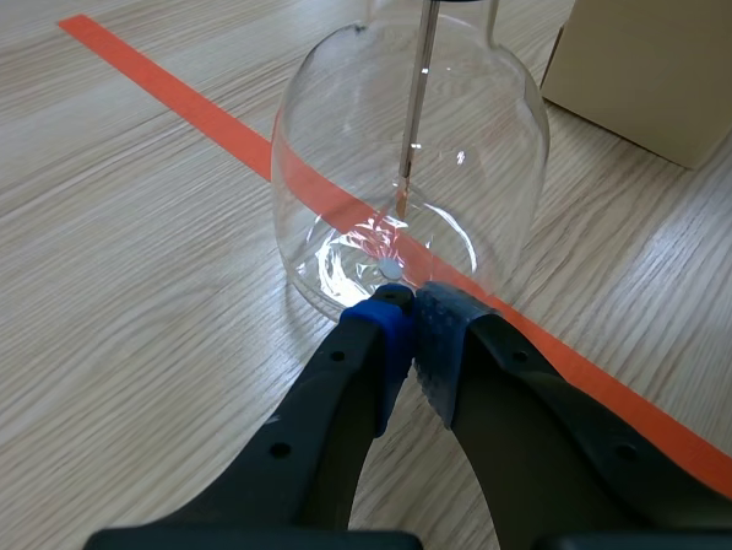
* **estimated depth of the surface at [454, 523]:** 14.7 centimeters
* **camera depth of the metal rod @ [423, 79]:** 12.1 centimeters
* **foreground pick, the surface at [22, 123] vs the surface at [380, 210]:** The surface at [380, 210]
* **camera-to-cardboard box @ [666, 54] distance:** 22.8 centimeters
